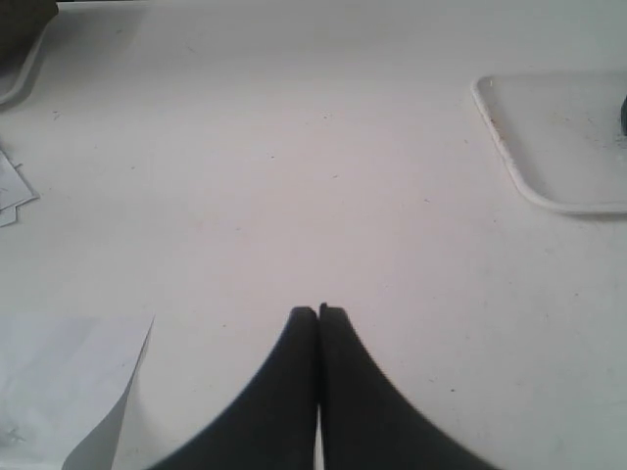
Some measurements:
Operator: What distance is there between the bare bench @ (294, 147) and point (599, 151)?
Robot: ~24.3 centimeters.
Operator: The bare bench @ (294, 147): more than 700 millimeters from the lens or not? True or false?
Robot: False.
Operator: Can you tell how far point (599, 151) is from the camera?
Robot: ~38.7 centimeters.
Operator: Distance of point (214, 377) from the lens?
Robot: ~25.4 centimeters.
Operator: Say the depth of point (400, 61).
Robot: ~51.0 centimeters.
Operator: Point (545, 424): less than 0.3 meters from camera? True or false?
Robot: True.
